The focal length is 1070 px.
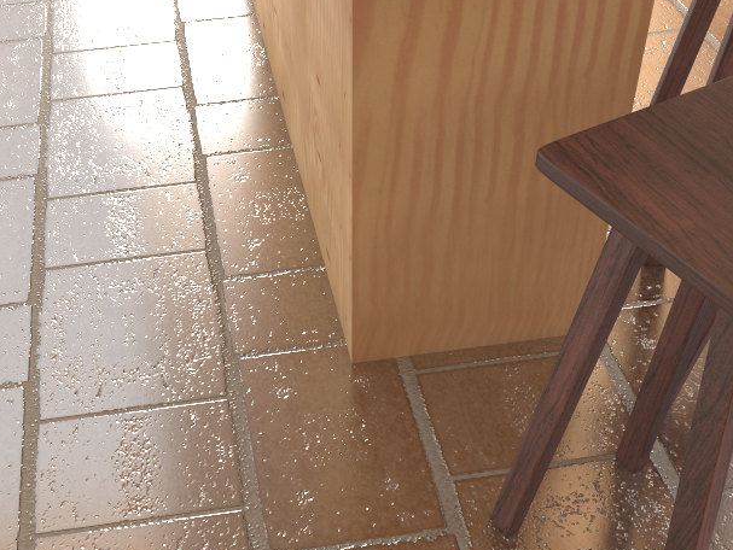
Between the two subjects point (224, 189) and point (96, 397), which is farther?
point (224, 189)

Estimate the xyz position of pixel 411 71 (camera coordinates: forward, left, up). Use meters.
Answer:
(1.93, -0.08, 0.36)

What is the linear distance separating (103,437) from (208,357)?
311mm

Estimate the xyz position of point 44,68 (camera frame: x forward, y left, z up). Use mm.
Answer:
(3382, 1032, 665)

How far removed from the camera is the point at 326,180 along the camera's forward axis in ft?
7.92

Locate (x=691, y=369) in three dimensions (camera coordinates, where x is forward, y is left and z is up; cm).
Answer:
(221, -65, -19)

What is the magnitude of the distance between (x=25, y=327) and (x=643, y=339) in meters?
1.41

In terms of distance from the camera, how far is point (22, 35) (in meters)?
3.55

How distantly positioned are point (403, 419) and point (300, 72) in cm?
93

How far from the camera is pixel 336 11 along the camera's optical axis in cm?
200

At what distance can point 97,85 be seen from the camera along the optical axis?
3299 millimetres

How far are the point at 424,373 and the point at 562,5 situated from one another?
84cm

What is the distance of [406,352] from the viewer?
2.39 metres

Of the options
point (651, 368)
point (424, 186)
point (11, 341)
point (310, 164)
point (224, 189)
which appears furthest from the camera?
point (224, 189)

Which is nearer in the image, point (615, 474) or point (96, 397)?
point (615, 474)

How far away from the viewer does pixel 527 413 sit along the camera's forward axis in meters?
2.27

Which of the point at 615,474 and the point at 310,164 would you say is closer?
the point at 615,474

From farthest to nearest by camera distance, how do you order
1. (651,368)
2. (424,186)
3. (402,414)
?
(402,414) > (424,186) > (651,368)

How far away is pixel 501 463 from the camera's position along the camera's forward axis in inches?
85.1

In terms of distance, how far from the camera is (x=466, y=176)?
2108 millimetres

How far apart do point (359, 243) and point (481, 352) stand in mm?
434

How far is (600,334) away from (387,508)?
2.12 ft

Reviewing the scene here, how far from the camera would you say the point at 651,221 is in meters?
1.36
